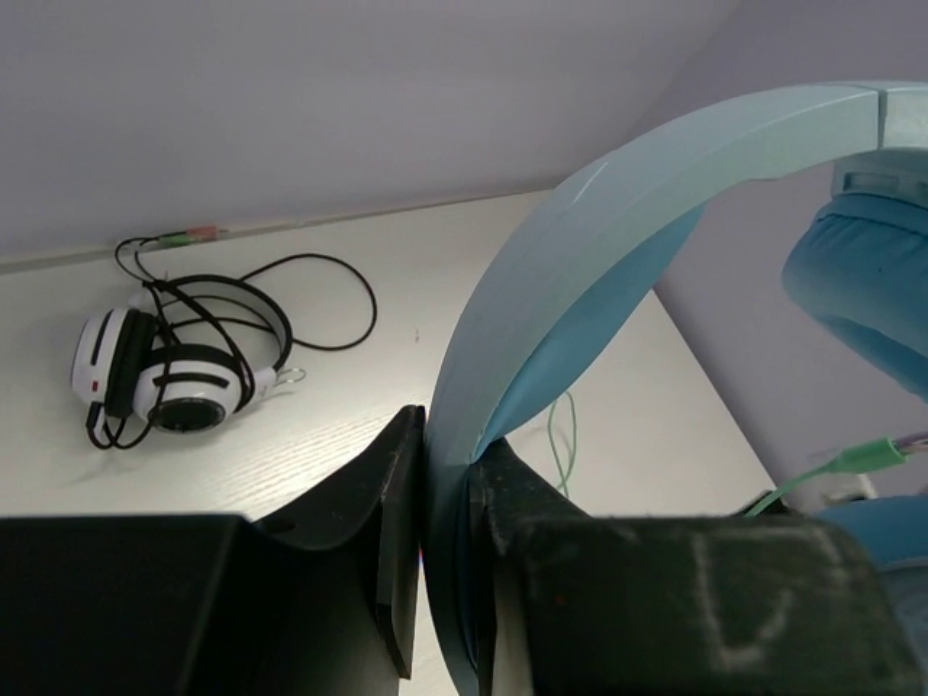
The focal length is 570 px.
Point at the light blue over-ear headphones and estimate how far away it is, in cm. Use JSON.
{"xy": [582, 261], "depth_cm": 9.6}
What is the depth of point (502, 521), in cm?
7.5
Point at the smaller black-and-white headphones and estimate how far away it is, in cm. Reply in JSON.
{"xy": [134, 366], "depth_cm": 49.0}
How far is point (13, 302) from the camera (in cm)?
55.6
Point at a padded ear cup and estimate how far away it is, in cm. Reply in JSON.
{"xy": [856, 271], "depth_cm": 12.7}
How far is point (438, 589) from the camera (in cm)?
11.5
